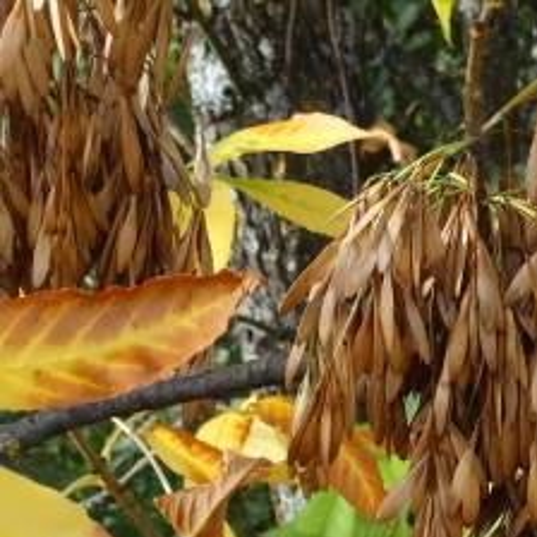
By my estimate, the green leaf at 296,202 is 0.998 m from the camera.
